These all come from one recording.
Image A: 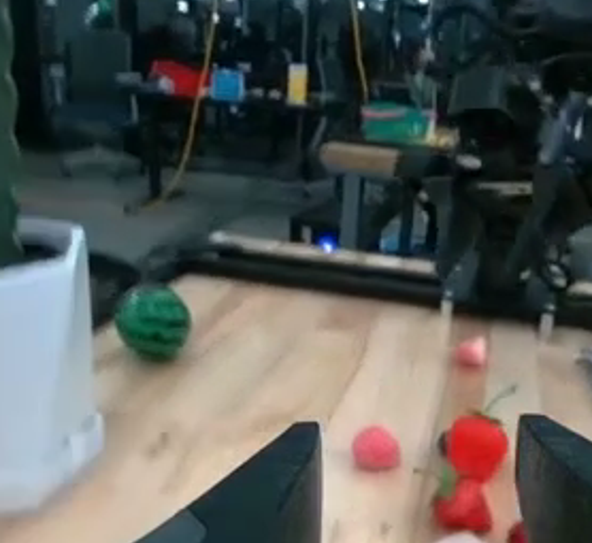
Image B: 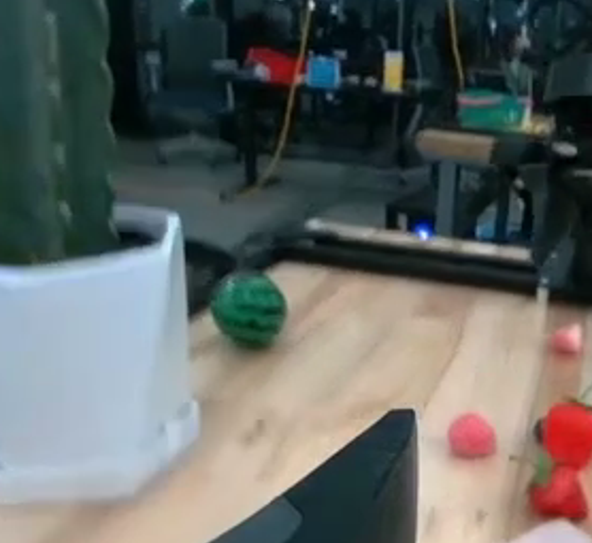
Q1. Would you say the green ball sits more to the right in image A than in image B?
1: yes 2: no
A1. 2

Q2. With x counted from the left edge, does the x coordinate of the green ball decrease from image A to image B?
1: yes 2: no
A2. 2

